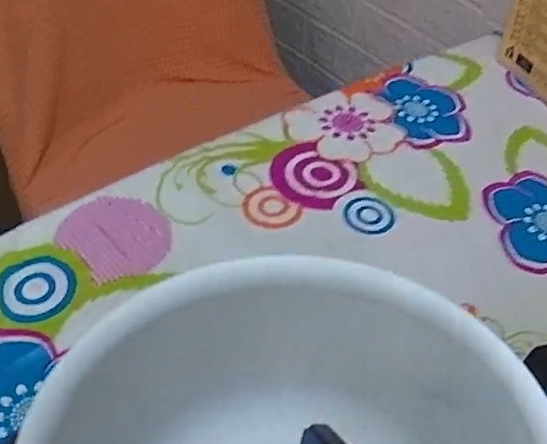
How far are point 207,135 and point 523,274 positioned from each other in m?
0.506

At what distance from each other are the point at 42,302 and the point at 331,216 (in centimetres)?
14.7

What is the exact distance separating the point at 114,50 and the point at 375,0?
350mm

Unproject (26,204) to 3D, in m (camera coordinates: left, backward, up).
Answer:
(0.269, -0.660, 0.022)

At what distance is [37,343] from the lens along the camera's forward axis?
0.835ft

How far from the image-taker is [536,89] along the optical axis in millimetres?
427

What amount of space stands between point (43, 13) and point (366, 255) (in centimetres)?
51.4

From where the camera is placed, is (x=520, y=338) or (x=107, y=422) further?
(x=520, y=338)

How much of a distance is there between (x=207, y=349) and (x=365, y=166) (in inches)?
8.90

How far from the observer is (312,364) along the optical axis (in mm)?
151

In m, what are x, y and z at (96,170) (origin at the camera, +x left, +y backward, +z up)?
(0.195, -0.690, 0.059)

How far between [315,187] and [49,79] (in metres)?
0.456

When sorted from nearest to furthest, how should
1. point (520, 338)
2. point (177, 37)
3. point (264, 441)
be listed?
point (264, 441) < point (520, 338) < point (177, 37)

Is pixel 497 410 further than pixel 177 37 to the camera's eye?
No

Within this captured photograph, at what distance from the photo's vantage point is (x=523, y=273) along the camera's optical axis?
306 millimetres

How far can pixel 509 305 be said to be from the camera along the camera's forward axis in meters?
0.291

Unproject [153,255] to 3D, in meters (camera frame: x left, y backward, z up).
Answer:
(0.056, -0.294, -0.015)

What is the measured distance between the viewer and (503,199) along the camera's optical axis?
344 mm

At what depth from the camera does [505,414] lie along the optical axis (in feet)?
0.409

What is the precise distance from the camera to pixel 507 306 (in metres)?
0.290

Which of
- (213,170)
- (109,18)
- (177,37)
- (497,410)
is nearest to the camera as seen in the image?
(497,410)

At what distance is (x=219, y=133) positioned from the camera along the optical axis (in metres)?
0.756

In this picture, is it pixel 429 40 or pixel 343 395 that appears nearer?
pixel 343 395
